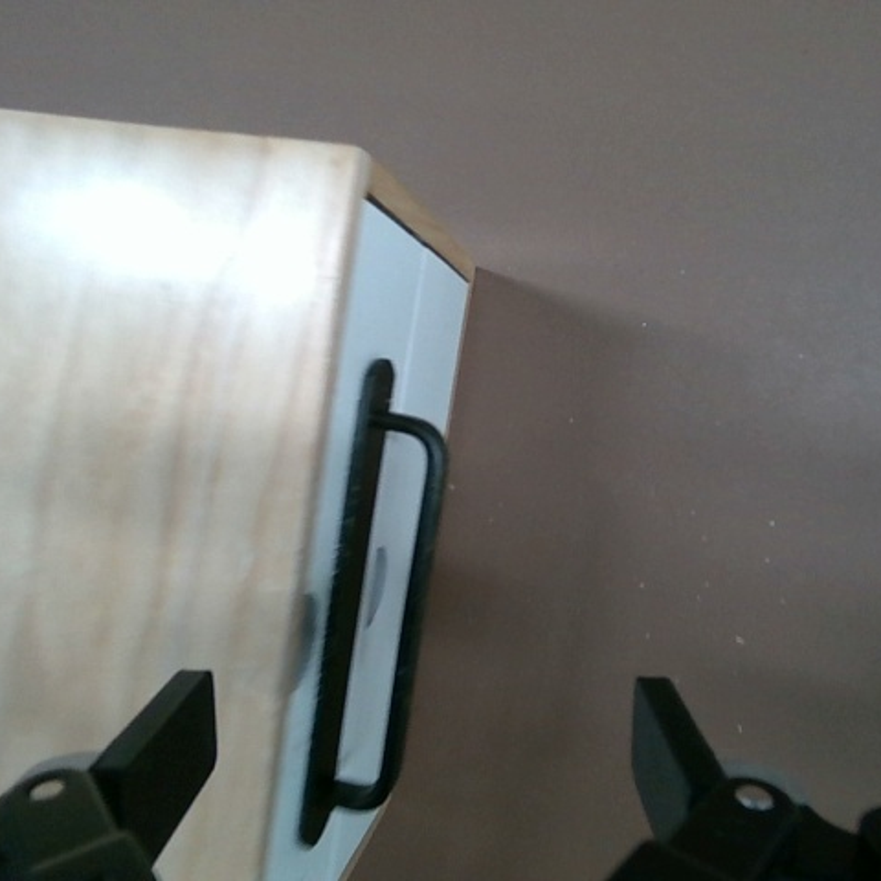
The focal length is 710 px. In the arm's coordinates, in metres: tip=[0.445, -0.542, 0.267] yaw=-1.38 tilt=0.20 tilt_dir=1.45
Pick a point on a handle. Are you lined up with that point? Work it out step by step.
Handle: at (410, 606)
Spot straight below the gripper: (538, 536)
Error right in the image ≈ -0.034 m
Error up in the image ≈ -0.003 m
Image right, in the arm's axes = (cos(yaw), sin(yaw)) = (cos(-1.38), sin(-1.38)) = (0.190, -0.982)
Image up, in the arm's axes = (-sin(yaw), cos(yaw)) = (0.982, 0.190)
Move = error right · image right + error up · image up = -0.034 · (0.190, -0.982) + (-0.003) · (0.982, 0.190) = (-0.009, 0.033) m
New position = tip + move = (0.445, -0.542) + (-0.009, 0.033) = (0.436, -0.509) m
Distance to move = √((-0.009)² + 0.033²) = 0.034 m
Lined up (within 0.02 m)? 0.034 ≥ 0.02, so no
